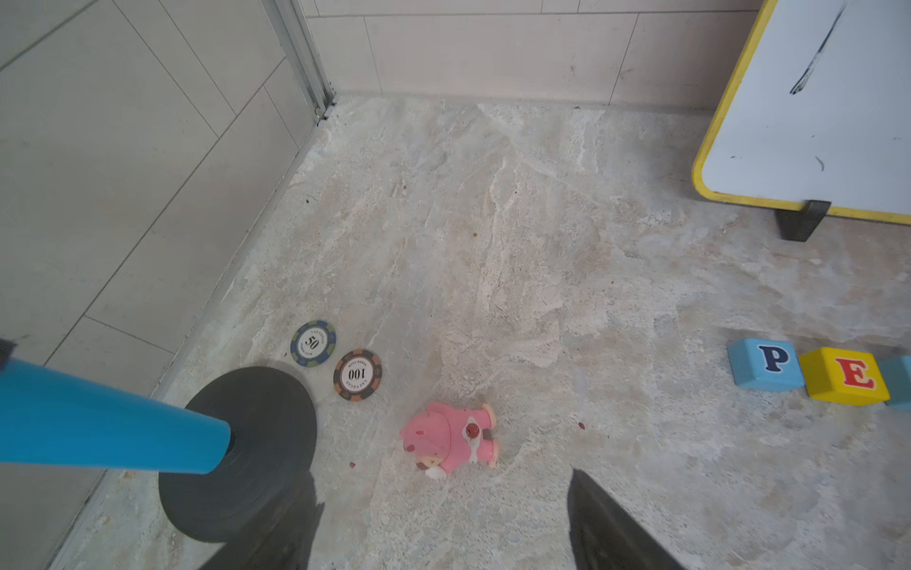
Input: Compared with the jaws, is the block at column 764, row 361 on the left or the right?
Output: Right.
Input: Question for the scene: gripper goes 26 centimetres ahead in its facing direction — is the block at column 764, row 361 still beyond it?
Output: No.
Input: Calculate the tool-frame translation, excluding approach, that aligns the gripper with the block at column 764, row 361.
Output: Right by 21.2 centimetres, then down by 4.0 centimetres.
